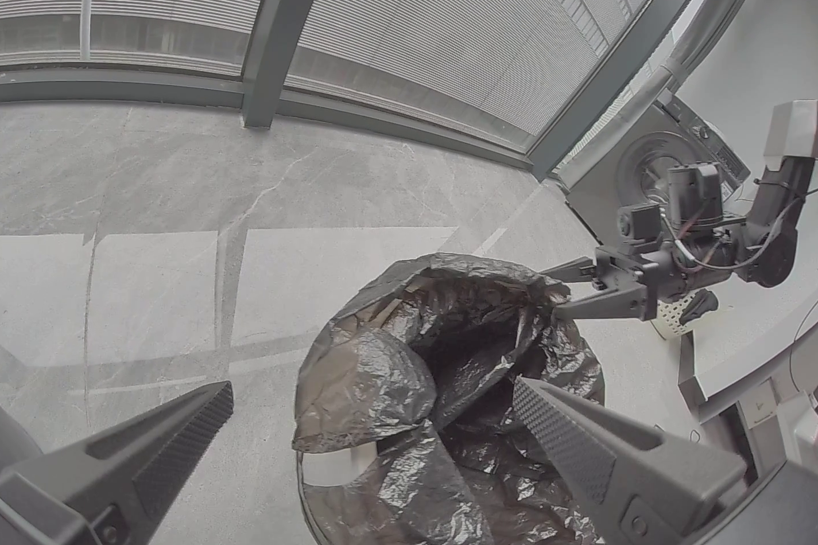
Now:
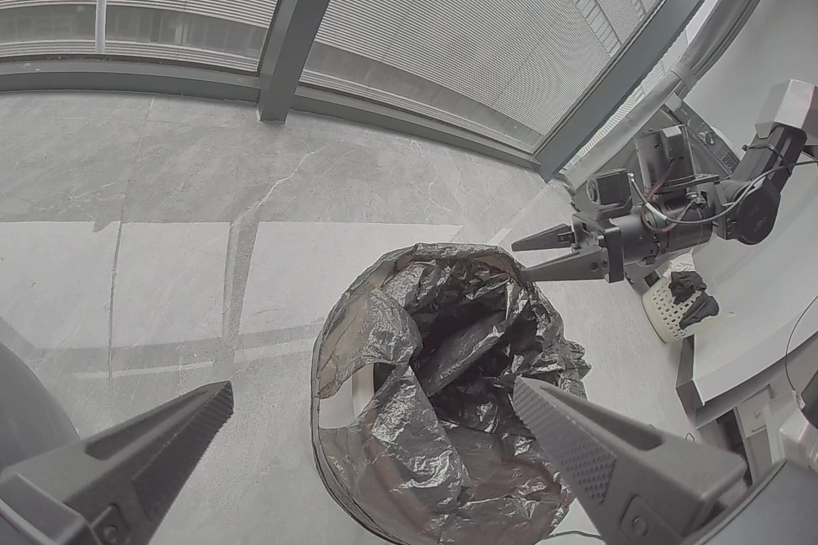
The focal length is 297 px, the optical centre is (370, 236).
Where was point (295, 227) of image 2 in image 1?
[282, 240]
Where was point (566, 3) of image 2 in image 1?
[552, 2]
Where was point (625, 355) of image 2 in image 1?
[628, 355]
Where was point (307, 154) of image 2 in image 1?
[294, 162]
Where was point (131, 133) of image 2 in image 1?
[107, 145]
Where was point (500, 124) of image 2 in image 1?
[490, 126]
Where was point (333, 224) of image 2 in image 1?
[323, 235]
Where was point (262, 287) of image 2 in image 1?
[249, 307]
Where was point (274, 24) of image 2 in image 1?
[256, 29]
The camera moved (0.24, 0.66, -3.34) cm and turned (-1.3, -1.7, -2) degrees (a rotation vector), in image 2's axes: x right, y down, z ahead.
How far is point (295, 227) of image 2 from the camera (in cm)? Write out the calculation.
Same point in image 1: (282, 240)
Lens distortion: small
With the camera's turn undone = (282, 240) rotated by (1.3, 1.7, 2) degrees = (292, 230)
Shift in x = 292 - 295 = -3 px, too small to triangulate
Estimated depth ≈ 51.8 cm
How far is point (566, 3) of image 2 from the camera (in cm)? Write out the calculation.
Same point in image 1: (552, 2)
Lens distortion: too large to triangulate
Estimated depth ≈ 77.4 cm
